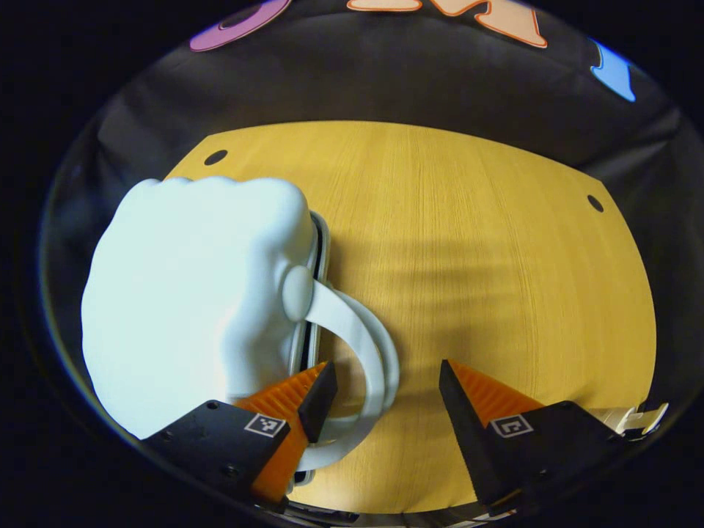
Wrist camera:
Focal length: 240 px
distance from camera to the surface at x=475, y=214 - 0.27 metres
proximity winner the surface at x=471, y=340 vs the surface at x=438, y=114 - the surface at x=471, y=340
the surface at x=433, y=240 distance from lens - 0.25 metres
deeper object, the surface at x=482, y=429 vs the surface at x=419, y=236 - the surface at x=419, y=236
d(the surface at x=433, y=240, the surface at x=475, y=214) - 0.08 metres
